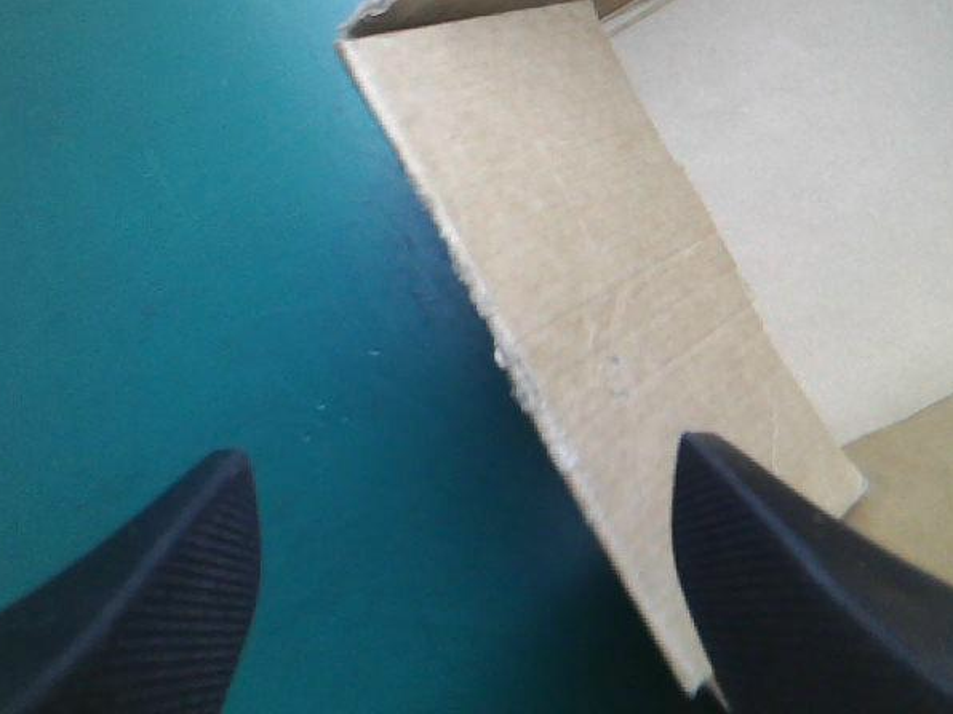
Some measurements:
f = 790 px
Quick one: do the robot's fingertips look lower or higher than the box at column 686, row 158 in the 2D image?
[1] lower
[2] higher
1
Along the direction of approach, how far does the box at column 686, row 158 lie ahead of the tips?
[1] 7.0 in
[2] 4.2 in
1
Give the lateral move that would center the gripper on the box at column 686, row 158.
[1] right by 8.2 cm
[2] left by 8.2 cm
1
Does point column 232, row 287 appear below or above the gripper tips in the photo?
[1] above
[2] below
1
